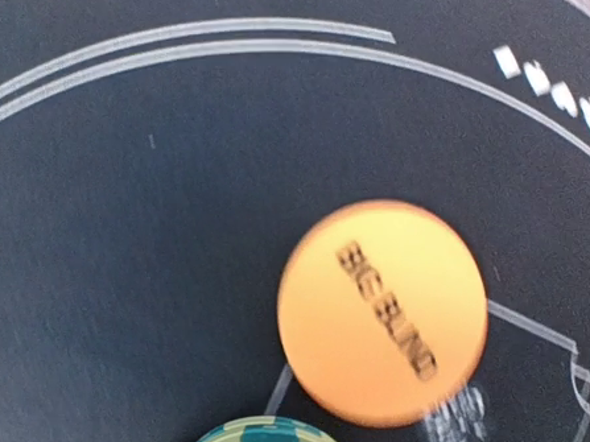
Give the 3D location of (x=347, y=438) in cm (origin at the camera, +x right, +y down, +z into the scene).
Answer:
(1.3, 5.0, 9.6)

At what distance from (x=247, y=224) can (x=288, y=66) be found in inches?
1.64

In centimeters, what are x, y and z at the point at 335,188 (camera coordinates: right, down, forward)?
(1.0, -0.8, 10.6)

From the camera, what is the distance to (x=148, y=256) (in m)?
0.099

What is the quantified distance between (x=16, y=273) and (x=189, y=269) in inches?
1.73

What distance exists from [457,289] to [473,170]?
31 millimetres

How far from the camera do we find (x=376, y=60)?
4.44 inches

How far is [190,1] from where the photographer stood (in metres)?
0.111

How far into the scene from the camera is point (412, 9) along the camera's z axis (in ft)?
0.384

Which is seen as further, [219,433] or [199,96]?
[199,96]

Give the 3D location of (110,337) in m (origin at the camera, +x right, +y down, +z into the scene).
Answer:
(-0.042, 0.026, 0.095)

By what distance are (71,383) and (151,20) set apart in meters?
0.095

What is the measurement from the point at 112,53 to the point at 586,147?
13.6 centimetres

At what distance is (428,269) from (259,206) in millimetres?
42

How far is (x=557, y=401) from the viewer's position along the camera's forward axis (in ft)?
0.335

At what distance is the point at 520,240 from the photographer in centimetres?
10.8

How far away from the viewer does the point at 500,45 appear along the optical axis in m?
0.118

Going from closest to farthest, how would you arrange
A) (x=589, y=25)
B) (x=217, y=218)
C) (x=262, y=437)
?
(x=262, y=437) → (x=217, y=218) → (x=589, y=25)

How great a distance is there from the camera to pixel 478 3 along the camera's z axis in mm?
120

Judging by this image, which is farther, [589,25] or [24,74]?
[589,25]

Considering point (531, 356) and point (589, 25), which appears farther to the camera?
point (589, 25)

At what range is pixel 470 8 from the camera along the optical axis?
11.9 centimetres

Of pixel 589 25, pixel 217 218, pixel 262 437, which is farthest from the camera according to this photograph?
pixel 589 25
